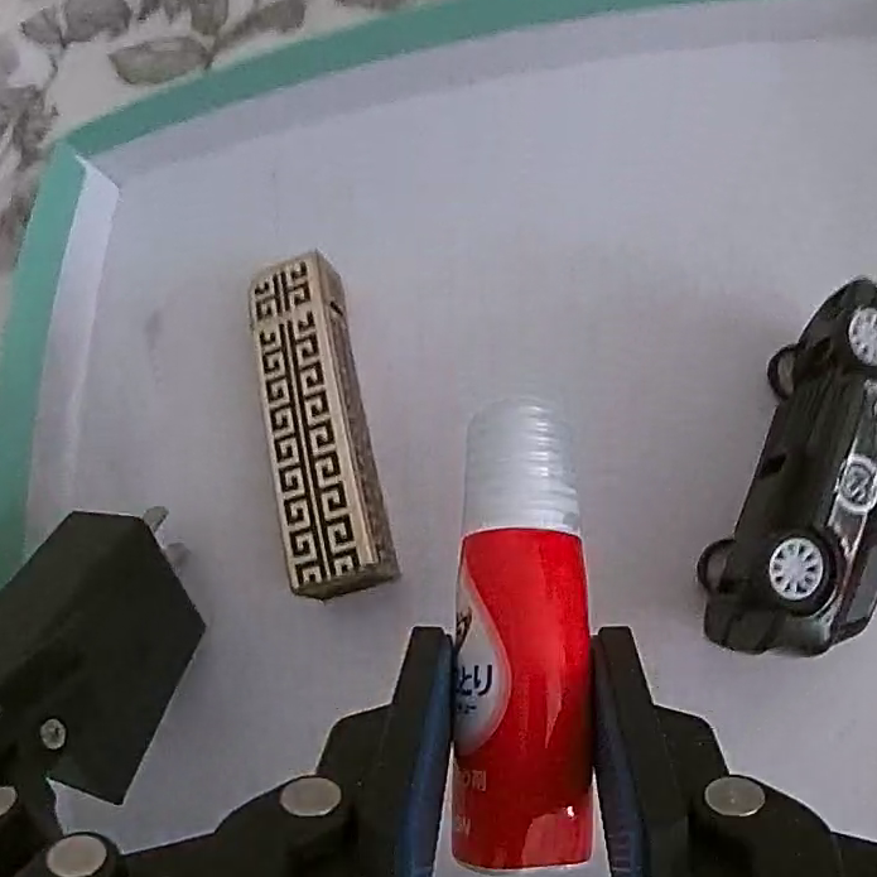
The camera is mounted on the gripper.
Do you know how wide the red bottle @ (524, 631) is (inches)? 0.8 inches
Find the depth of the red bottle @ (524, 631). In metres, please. 0.107 metres
